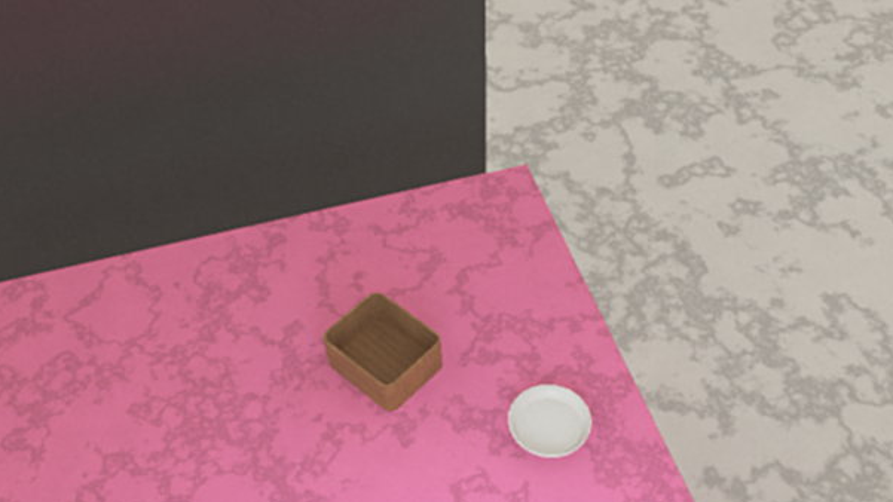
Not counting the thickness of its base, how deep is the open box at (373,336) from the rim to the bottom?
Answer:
1.9 inches
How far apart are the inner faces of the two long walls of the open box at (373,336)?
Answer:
3.6 inches
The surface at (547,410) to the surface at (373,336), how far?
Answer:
9.3 inches
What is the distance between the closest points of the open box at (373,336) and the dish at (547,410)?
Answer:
4.1 inches
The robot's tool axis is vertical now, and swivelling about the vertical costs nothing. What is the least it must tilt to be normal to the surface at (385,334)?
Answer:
0°
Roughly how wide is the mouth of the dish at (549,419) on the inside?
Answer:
3.5 inches
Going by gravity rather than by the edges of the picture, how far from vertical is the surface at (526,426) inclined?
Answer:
90°
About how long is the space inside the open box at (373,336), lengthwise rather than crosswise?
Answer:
4.3 inches
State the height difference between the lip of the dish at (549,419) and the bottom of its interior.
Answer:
0.5 inches
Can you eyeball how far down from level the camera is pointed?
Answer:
48°
